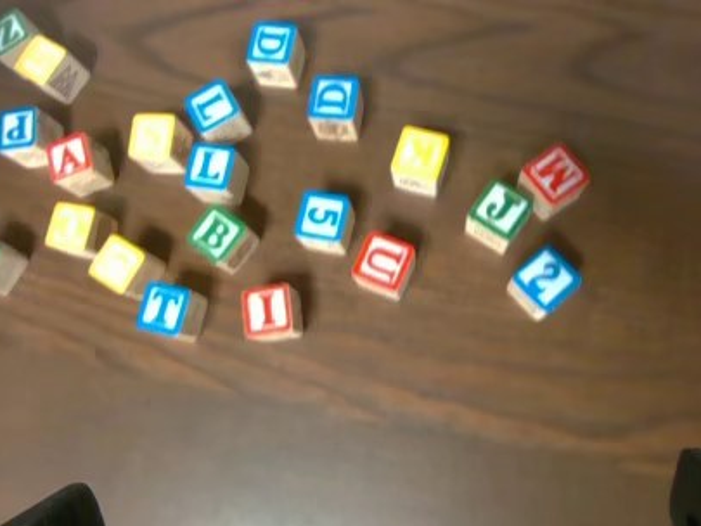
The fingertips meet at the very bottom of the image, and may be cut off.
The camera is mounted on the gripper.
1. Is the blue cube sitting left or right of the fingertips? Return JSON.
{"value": "left"}
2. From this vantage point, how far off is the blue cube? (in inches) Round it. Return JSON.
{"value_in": 14}
